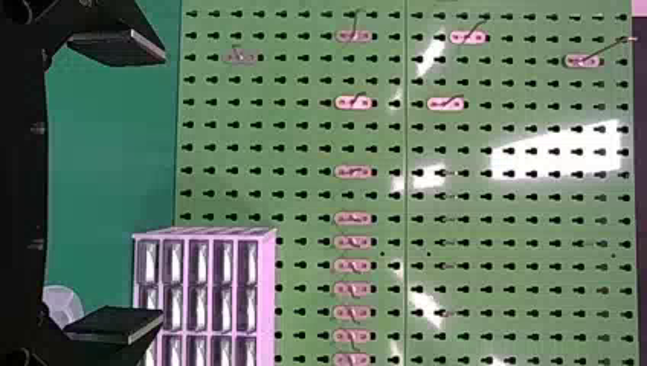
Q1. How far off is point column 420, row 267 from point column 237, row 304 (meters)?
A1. around 0.390 meters

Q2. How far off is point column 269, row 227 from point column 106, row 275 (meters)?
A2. around 0.302 meters

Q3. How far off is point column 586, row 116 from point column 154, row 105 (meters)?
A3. around 0.894 meters

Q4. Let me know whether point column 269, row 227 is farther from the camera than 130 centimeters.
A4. nope

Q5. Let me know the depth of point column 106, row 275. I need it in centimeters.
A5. around 48.7 centimeters

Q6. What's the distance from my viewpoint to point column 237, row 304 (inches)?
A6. around 21.5 inches

